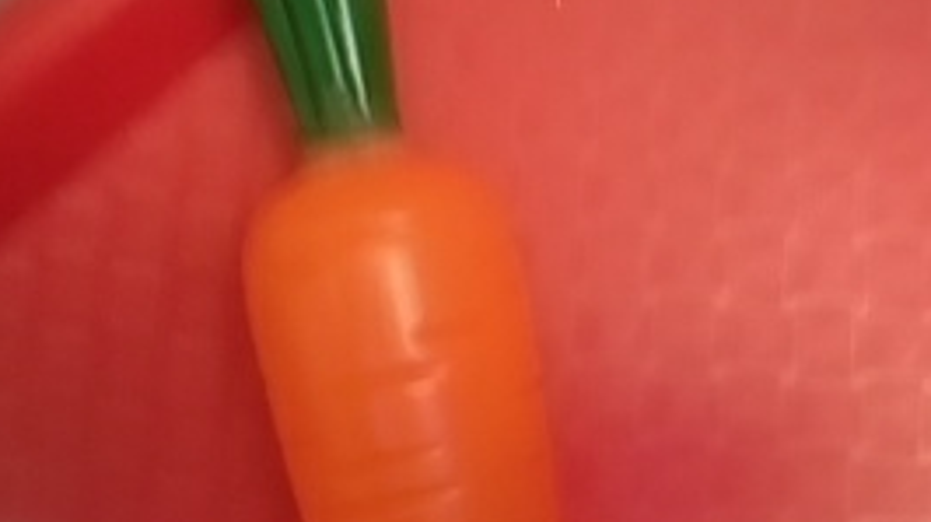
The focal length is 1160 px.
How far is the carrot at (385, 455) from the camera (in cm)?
12.1
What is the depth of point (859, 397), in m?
0.131
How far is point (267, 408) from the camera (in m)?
0.134
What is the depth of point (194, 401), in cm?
13.4
